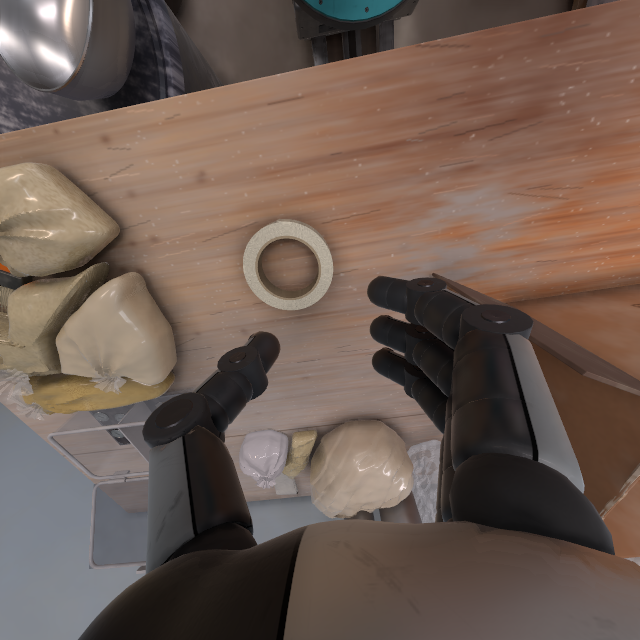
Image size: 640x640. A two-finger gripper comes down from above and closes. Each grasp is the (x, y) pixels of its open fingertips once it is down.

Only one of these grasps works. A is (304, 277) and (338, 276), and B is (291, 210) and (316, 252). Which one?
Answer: A

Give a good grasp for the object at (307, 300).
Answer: [[239, 246], [271, 258]]

